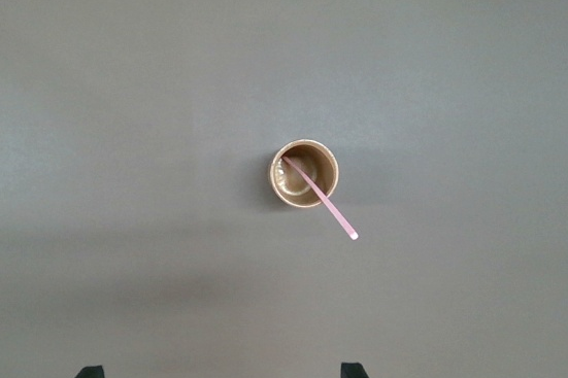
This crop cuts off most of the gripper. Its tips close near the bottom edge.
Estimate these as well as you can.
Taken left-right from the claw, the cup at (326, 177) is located 11.6 cm to the right.
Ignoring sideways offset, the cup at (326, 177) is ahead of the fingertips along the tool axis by 37.8 cm.
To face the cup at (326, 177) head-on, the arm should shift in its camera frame up.
